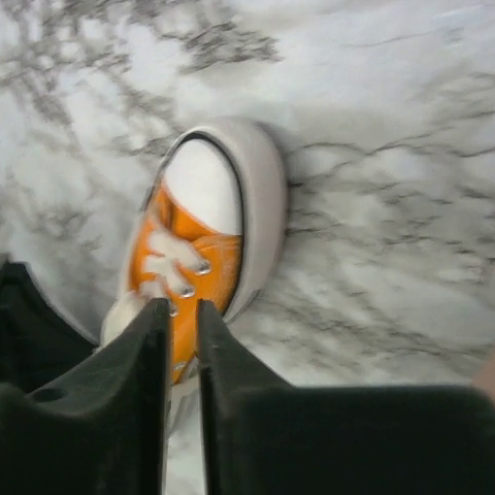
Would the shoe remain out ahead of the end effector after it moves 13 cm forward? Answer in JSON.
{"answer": false}

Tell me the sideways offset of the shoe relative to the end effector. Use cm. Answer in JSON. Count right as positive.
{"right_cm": 0.8}

